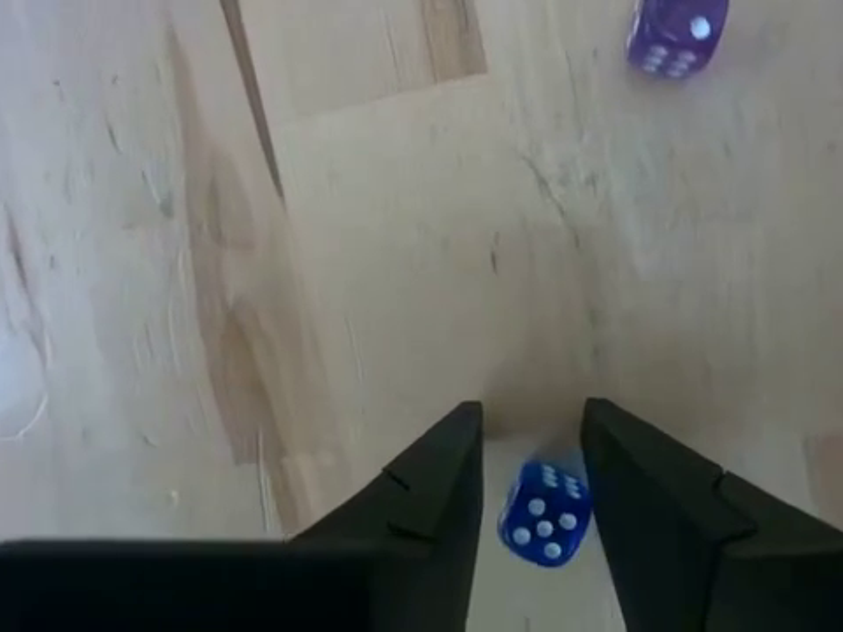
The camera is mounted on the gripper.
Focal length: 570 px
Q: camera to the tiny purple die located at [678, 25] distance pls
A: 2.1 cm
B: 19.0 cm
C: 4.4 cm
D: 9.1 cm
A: D
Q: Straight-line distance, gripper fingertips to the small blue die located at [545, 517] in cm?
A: 1.8 cm
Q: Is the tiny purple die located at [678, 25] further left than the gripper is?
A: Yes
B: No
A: B
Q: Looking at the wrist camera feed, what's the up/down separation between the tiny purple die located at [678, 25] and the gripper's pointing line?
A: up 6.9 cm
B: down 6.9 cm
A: A
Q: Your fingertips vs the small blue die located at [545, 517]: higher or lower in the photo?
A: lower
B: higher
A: B
